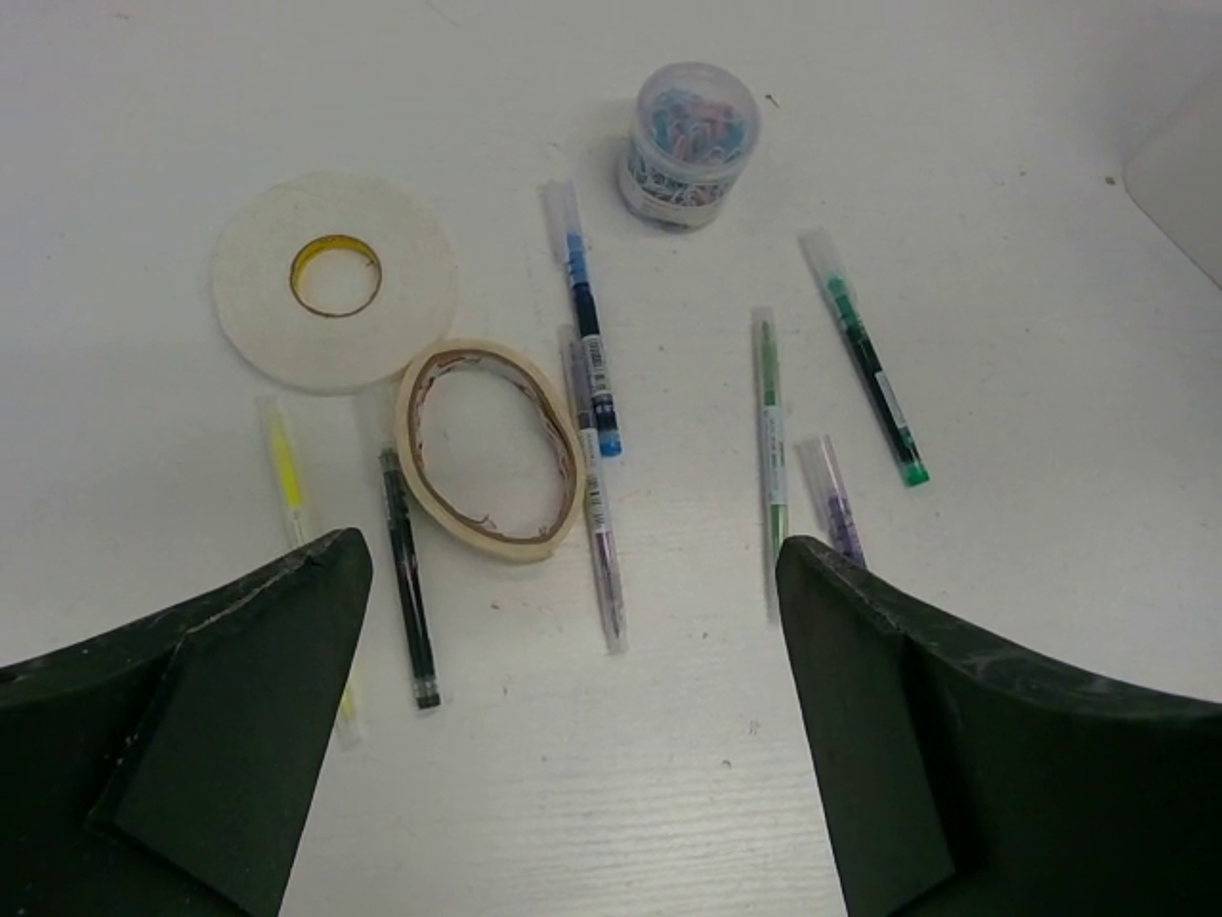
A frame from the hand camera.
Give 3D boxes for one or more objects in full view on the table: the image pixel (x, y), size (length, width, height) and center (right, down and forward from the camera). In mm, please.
1. clear plastic container: [695, 127], [59, 56, 52], [35, -147, 366] mm

